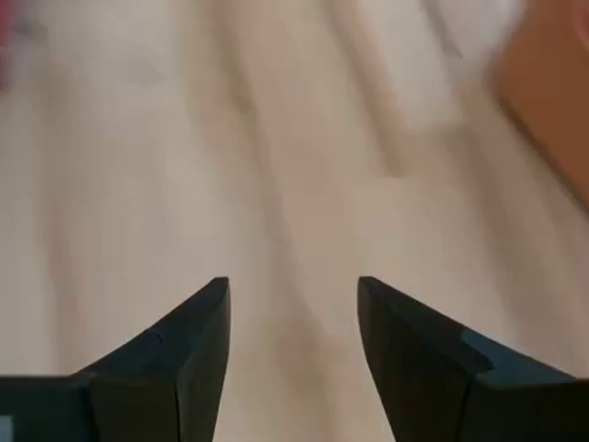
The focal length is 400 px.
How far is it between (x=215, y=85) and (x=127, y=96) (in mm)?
57

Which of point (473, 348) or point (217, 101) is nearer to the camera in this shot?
point (473, 348)

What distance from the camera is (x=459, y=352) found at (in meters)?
0.067

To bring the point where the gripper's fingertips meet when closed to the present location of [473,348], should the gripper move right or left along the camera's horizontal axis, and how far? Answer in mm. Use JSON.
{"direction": "right", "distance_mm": 29}

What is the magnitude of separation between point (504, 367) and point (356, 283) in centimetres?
16.5

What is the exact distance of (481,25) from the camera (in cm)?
29.2

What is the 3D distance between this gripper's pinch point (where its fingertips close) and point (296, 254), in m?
0.119

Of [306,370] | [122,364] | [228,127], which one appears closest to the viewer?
[122,364]

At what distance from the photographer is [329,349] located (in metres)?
0.215

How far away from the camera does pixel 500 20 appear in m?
0.295

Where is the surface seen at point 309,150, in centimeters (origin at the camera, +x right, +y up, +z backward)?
(0.9, 4.4, -24.9)

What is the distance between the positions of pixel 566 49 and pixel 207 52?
203 mm

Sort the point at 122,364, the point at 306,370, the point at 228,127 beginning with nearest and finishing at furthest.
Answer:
1. the point at 122,364
2. the point at 306,370
3. the point at 228,127

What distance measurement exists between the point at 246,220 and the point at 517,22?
19.5 cm

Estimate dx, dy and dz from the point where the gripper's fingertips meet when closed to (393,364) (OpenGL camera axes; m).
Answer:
(0.019, -0.011, 0.024)

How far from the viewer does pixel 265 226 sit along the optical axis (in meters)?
0.232

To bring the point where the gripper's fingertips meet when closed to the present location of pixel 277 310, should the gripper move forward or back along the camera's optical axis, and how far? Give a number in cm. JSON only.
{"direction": "forward", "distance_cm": 10.8}

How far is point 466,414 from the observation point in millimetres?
63

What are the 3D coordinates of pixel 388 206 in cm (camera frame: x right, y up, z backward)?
(5.5, 0.8, -24.4)

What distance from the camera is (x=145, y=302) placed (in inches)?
8.31

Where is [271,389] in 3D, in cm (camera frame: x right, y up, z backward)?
(-1.2, -8.8, -20.6)

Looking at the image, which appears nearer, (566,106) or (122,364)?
(122,364)

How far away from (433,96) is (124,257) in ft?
0.721

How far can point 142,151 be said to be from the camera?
0.780ft

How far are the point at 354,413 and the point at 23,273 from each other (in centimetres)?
19.4

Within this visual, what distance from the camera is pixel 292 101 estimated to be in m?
0.258

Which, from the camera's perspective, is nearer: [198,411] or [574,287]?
[198,411]
